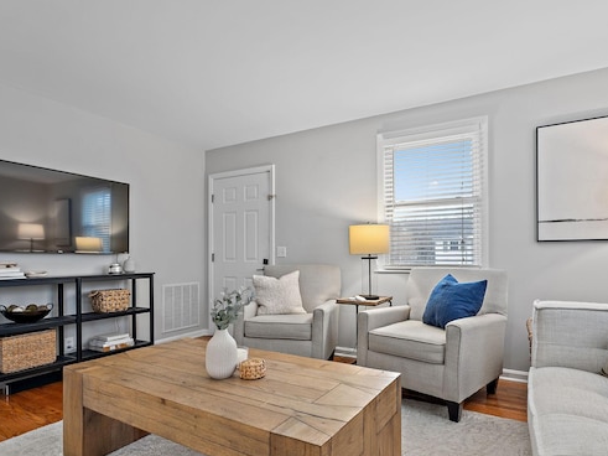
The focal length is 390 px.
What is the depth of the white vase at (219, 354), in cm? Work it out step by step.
Endpoints: (221, 329), (221, 379)
Actual size ~ 22.3 cm
Size in pixels = 379 - 329 = 50 px
Distance from the camera = focal length * actual size / size in pixels = 390 * 22.3 / 50 = 173.9 cm
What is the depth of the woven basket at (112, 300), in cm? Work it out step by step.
Endpoints: (90, 302), (131, 299)
Actual size ~ 37.1 cm
Size in pixels = sqrt((131 - 90)**2 + (302 - 299)**2) = 41 px
Distance from the camera = focal length * actual size / size in pixels = 390 * 37.1 / 41 = 352.9 cm
